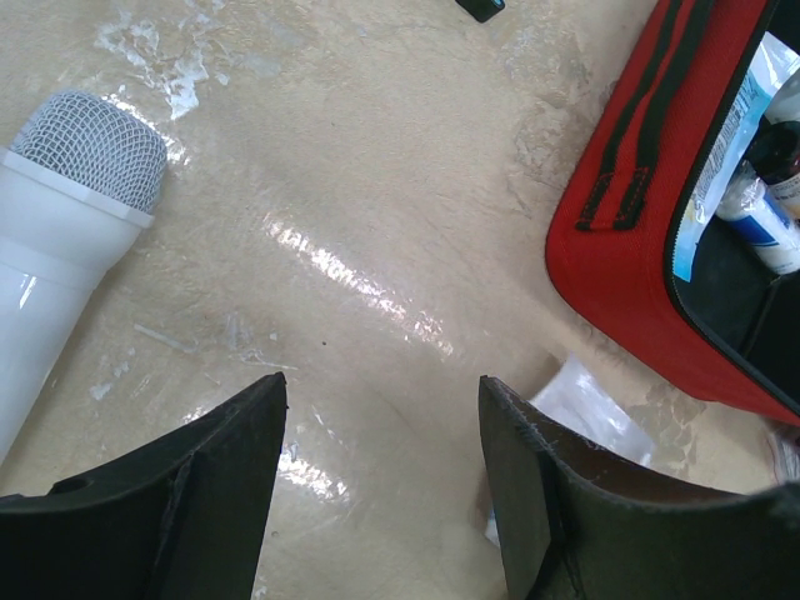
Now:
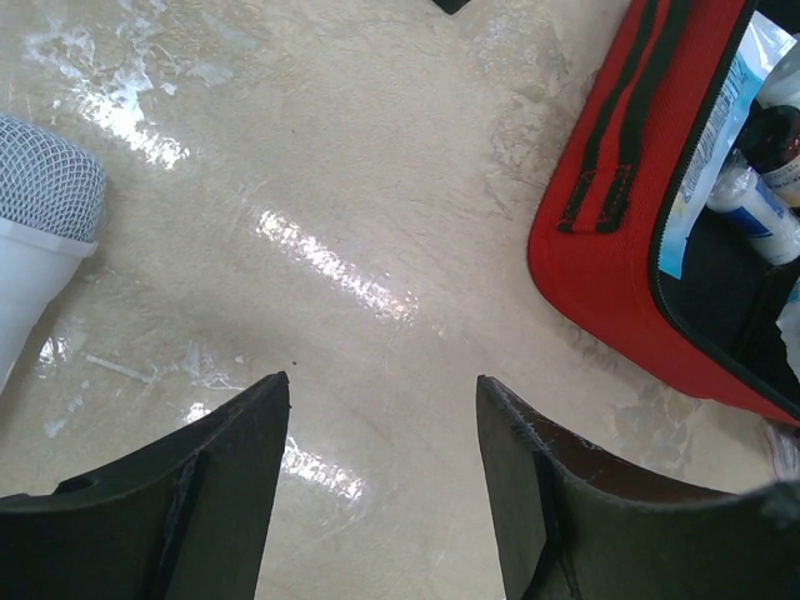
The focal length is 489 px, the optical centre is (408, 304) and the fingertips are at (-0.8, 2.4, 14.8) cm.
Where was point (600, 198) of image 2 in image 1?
[618, 198]
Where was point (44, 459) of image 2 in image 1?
[90, 420]
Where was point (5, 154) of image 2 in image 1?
[87, 127]
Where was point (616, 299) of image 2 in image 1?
[631, 294]
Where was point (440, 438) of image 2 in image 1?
[458, 425]
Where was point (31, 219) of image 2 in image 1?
[105, 188]
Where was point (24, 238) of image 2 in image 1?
[98, 204]
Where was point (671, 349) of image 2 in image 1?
[682, 344]
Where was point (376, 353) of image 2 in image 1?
[401, 338]
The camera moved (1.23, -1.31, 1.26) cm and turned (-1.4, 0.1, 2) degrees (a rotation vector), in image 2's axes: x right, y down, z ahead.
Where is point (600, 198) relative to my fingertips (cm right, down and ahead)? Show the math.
Match in image 1: (618, 198)
Lens distortion: small
Corrected for the turn = (618, 198) rotated by (1.4, -0.1, -2) degrees = (614, 178)
Disparity in y = 178 − 198 = -20 px
Pixels from centre = 178 − 304 = -126 px
Depth = (focal length × move down − pixels from centre × move ahead) / disparity = (489 × (-1.31) − (-126) × 1.26) / (-20) = (-640.59 − (-158.76)) / (-20) = -481.83 / (-20) = 24.1 cm
Right of the camera = (x − centre x) × depth / focal length = (600 − 408) × 24.1 / 489 = 9.5 cm
Down from the camera = (y − centre y) × depth / focal length = (198 − 304) × 24.1 / 489 = -5.2 cm
From the fingertips = (right, down, depth) − fingertips = (9.5, -5.2, 24.1) − (-0.8, 2.4, 14.8) = (10.3, -7.6, 9.3) cm
Between the fingers? no
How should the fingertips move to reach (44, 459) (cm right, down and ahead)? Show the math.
Match in image 1: (90, 420)
Lens distortion: small
Corrected for the turn = (90, 420) rotated by (1.4, -0.1, -2) degrees = (95, 419)
Disparity in x = 95 − 44 = 51 px
Pixels from centre = 95 − 408 = -313 px
Depth = (focal length × move right − pixels from centre × move ahead) / disparity = (489 × 1.23 − (-313) × 1.26) / 51 = (601.47 − (-394.38)) / 51 = 995.85 / 51 = 19.5 cm
Right of the camera ≈ -14.7 cm
Down from the camera ≈ 6.3 cm
From the fingertips = (right, down, depth) − fingertips = (-14.7, 6.3, 19.5) − (-0.8, 2.4, 14.8) = (-13.9, 3.9, 4.7) cm
Between the fingers? no
